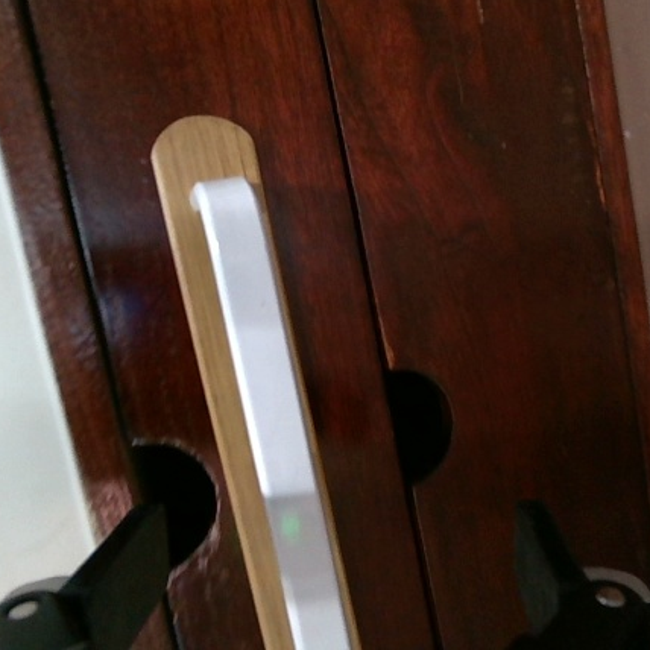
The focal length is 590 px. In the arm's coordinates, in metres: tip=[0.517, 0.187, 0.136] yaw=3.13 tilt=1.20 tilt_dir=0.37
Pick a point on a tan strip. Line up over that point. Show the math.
Tan strip: pixel (201, 164)
Spot straight below the gripper: (335, 482)
Error right in the picture ≈ -0.059 m
Error up in the picture ≈ 0.075 m
Picture right, in the arm's axes = (cos(yaw), sin(yaw)) = (cos(3.13), sin(3.13)) = (-1.000, 0.012)
Picture up, in the arm's axes = (-sin(yaw), cos(yaw)) = (-0.012, -1.000)
Move = error right × picture right + error up × picture up = -0.059 × (-1.000, 0.012) + 0.075 × (-0.012, -1.000) = (0.058, -0.076) m
New position = tip + move = (0.517, 0.187) + (0.058, -0.076) = (0.575, 0.111) m
Length of the move = √(0.058² + (-0.076)²) = 0.096 m
Lined up already (within 0.02 m)? 0.096 ≥ 0.02, so no
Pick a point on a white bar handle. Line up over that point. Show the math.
White bar handle: pixel (269, 438)
Spot straight below the gripper: (335, 482)
Error right in the picture ≈ -0.004 m
Error up in the picture ≈ 0.019 m
Picture right, in the arm's axes = (cos(yaw), sin(yaw)) = (cos(3.13), sin(3.13)) = (-1.000, 0.012)
Picture up, in the arm's axes = (-sin(yaw), cos(yaw)) = (-0.012, -1.000)
Move = error right × picture right + error up × picture up = -0.004 × (-1.000, 0.012) + 0.019 × (-0.012, -1.000) = (0.004, -0.019) m
New position = tip + move = (0.517, 0.187) + (0.004, -0.019) = (0.521, 0.168) m
Length of the move = √(0.004² + (-0.019)²) = 0.019 m
Lined up already (within 0.02 m)? 0.019 < 0.02, so yes
